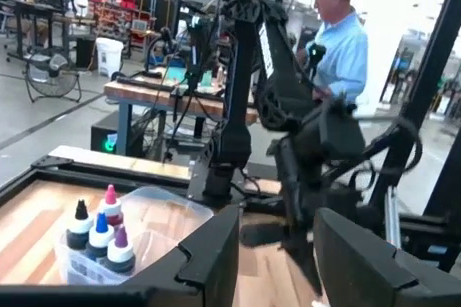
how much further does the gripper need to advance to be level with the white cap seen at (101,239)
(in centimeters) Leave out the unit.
23.4

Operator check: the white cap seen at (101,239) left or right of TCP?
left

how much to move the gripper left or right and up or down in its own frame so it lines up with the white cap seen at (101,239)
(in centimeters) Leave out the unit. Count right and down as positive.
-19.1, 15.7

